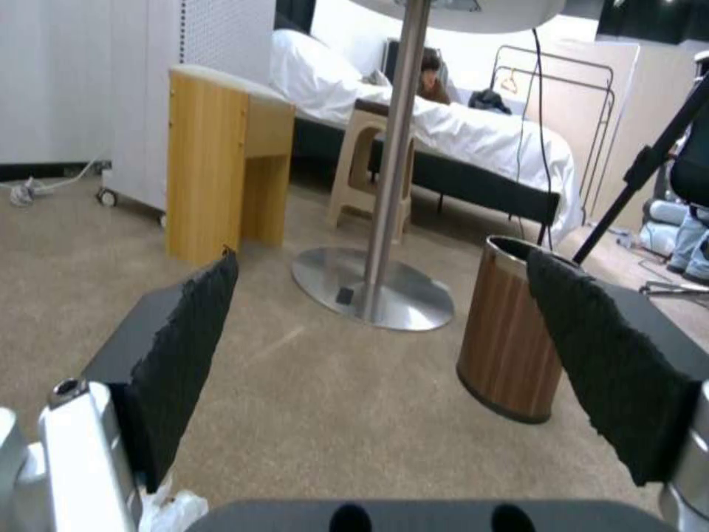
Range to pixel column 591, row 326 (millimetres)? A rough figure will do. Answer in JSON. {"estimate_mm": 96}
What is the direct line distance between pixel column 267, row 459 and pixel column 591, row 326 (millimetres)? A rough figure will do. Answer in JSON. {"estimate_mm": 541}
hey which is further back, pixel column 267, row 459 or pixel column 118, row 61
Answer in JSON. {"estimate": "pixel column 118, row 61"}
